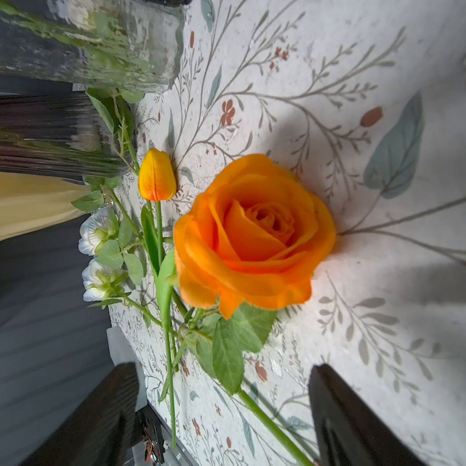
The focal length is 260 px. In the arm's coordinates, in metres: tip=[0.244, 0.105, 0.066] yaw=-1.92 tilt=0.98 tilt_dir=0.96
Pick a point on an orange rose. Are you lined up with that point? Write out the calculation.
Orange rose: at (255, 232)
Going straight down, the gripper lands at: (330, 320)
Gap right in the image ≈ -0.010 m
Gap up in the image ≈ 0.045 m
Image right, in the arm's axes = (cos(yaw), sin(yaw)) = (cos(-1.92), sin(-1.92)) = (-0.342, -0.940)
Image up, in the arm's axes = (-sin(yaw), cos(yaw)) = (0.940, -0.342)
Move = gap right × image right + gap up × image up = -0.010 × (-0.342, -0.940) + 0.045 × (0.940, -0.342) = (0.046, -0.006) m
New position = tip + move = (0.244, 0.105) + (0.046, -0.006) = (0.290, 0.099) m
Distance to move = √(0.046² + (-0.006)²) = 0.046 m
Lined up (within 0.02 m)? 0.046 ≥ 0.02, so no
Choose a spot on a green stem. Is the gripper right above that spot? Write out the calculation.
Green stem: at (284, 439)
Going straight down, the gripper lands at: (330, 320)
Gap right in the image ≈ -0.020 m
Gap up in the image ≈ -0.089 m
Image right, in the arm's axes = (cos(yaw), sin(yaw)) = (cos(-1.92), sin(-1.92)) = (-0.342, -0.940)
Image up, in the arm's axes = (-sin(yaw), cos(yaw)) = (0.940, -0.342)
Move = gap right × image right + gap up × image up = -0.020 × (-0.342, -0.940) + (-0.089) × (0.940, -0.342) = (-0.077, 0.049) m
New position = tip + move = (0.244, 0.105) + (-0.077, 0.049) = (0.167, 0.154) m
Distance to move = √((-0.077)² + 0.049²) = 0.091 m
Lined up (within 0.02 m)? 0.091 ≥ 0.02, so no
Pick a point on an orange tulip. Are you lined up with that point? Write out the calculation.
Orange tulip: at (157, 183)
Going straight down, the gripper lands at: (330, 320)
Gap right in the image ≈ -0.163 m
Gap up in the image ≈ 0.050 m
Image right, in the arm's axes = (cos(yaw), sin(yaw)) = (cos(-1.92), sin(-1.92)) = (-0.342, -0.940)
Image up, in the arm's axes = (-sin(yaw), cos(yaw)) = (0.940, -0.342)
Move = gap right × image right + gap up × image up = -0.163 × (-0.342, -0.940) + 0.050 × (0.940, -0.342) = (0.103, 0.136) m
New position = tip + move = (0.244, 0.105) + (0.103, 0.136) = (0.347, 0.241) m
Distance to move = √(0.103² + 0.136²) = 0.171 m
Lined up (within 0.02 m)? 0.171 ≥ 0.02, so no
